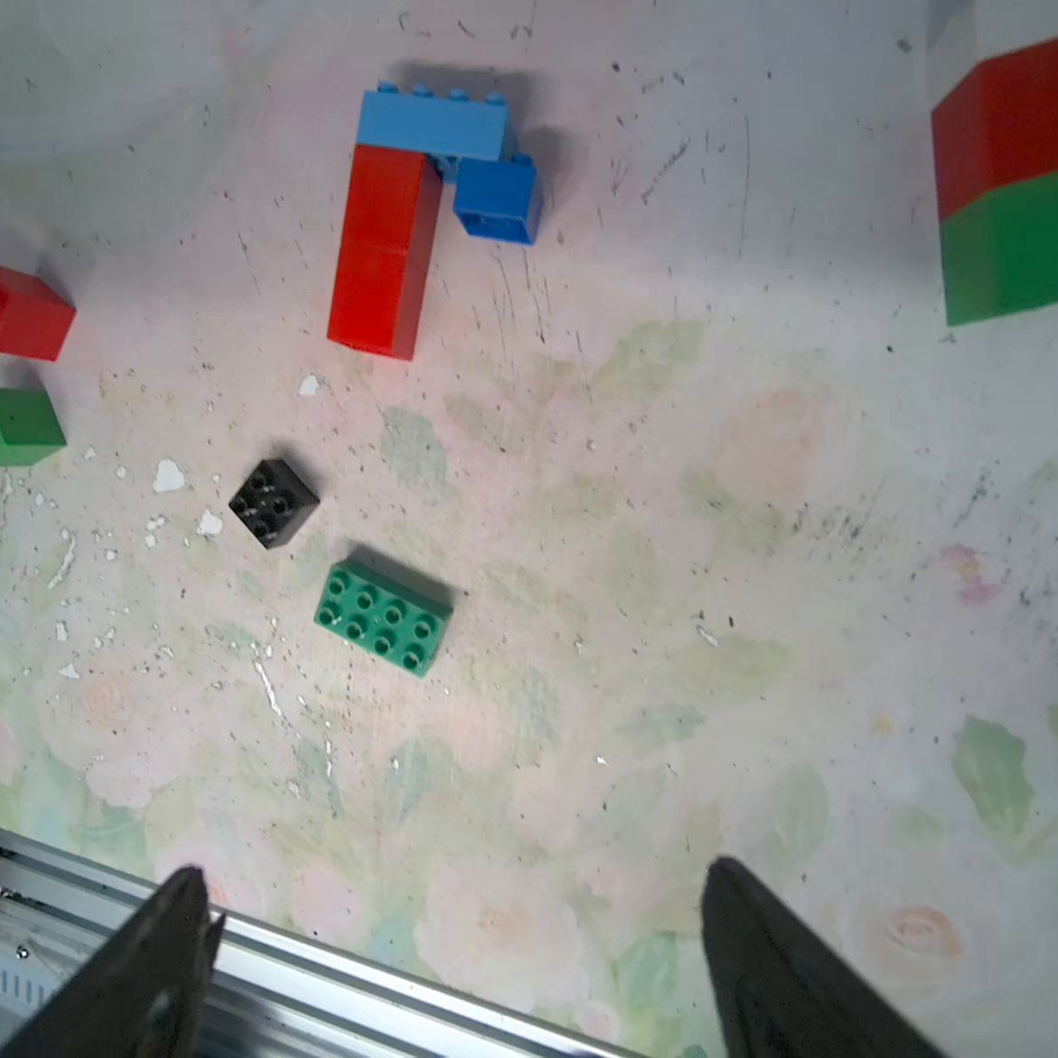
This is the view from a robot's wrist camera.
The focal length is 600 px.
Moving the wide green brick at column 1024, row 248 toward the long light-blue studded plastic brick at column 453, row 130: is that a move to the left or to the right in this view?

left

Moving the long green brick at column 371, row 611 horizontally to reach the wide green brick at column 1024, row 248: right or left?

right

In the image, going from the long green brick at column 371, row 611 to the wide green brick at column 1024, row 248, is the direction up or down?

up

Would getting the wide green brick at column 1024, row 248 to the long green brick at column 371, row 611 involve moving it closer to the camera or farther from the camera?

farther

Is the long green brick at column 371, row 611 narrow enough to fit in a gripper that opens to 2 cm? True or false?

False

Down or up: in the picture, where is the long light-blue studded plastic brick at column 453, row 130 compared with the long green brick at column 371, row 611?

up

